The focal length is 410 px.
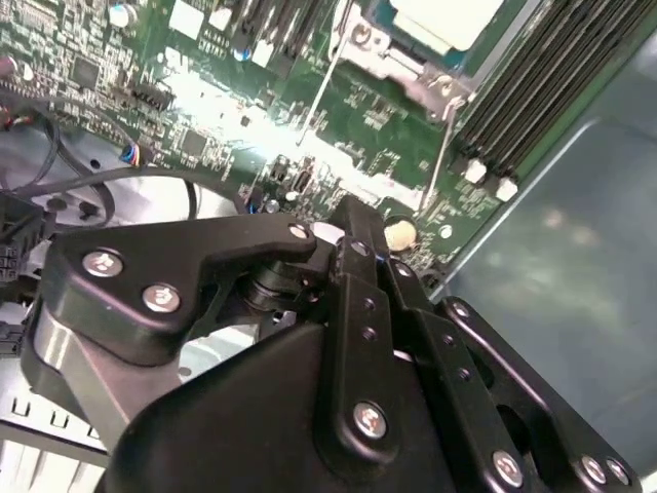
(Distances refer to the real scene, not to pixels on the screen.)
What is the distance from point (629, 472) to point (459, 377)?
43 mm

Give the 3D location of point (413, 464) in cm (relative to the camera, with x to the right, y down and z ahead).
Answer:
(1.5, 3.8, 6.9)

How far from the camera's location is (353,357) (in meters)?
0.077

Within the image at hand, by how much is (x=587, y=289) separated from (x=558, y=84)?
0.112 m

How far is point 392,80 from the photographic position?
0.196 m

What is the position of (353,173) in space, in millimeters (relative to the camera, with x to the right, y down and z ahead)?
(15, -38, 222)

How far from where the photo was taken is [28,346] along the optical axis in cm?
7.9

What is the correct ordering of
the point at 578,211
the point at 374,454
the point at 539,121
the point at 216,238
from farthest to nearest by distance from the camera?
1. the point at 539,121
2. the point at 578,211
3. the point at 216,238
4. the point at 374,454

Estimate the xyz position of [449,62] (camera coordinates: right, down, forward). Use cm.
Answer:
(5.6, -8.3, 18.6)

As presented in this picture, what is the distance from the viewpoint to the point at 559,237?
0.203 metres

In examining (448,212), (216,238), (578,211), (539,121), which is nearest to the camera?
(216,238)

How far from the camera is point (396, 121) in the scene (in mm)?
207

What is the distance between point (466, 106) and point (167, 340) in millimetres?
185

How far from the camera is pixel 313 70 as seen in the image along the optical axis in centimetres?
19.5

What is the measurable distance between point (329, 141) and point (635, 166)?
136mm

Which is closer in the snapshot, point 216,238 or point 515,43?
point 216,238

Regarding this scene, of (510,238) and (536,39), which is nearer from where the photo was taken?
(536,39)

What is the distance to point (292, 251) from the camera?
10.9 centimetres

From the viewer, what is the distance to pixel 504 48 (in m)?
0.186

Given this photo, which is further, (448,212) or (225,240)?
(448,212)

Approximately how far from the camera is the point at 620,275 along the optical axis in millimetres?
216

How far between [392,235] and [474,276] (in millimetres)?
51

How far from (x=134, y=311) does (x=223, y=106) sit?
0.160 meters
